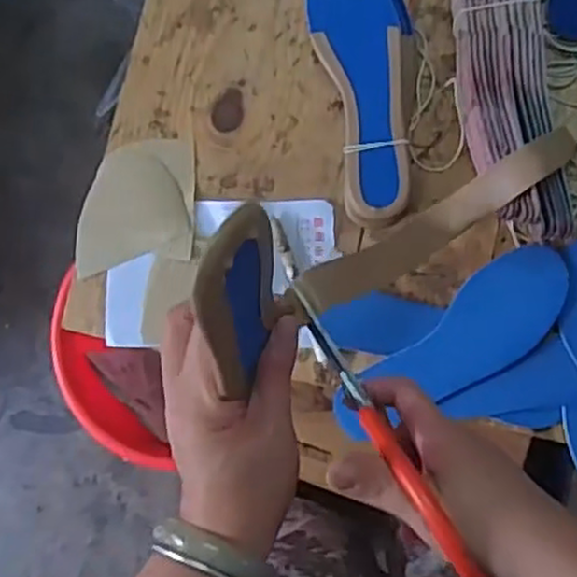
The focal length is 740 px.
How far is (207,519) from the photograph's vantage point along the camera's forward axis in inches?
15.43

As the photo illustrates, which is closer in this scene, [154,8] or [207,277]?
[207,277]

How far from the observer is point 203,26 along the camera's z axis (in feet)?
2.216

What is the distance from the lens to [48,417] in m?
1.484

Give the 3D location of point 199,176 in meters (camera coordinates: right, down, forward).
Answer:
(-0.079, -0.101, 0.670)

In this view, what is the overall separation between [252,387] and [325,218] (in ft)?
0.920

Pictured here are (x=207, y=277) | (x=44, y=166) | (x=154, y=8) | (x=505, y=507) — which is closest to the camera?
(x=207, y=277)

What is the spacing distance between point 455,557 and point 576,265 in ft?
1.081

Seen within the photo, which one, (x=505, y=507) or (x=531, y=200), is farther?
(x=531, y=200)

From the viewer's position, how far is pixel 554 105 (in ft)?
2.022

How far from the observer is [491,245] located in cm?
62.3

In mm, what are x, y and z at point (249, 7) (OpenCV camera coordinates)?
(-36, -261, 668)

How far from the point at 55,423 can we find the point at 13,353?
15.6 cm

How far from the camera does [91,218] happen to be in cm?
68.3

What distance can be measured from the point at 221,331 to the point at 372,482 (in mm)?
110

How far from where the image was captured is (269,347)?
15.77 inches

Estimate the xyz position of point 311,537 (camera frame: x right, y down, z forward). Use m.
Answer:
(0.032, 0.307, 0.961)

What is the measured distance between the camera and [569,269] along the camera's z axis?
0.598 metres

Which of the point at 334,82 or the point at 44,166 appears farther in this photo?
the point at 44,166

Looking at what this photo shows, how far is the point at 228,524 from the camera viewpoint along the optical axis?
38.7cm

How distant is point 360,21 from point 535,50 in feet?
0.519

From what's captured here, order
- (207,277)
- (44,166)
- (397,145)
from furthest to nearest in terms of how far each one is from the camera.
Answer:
(44,166), (397,145), (207,277)

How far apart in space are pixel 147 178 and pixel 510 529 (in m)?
0.451
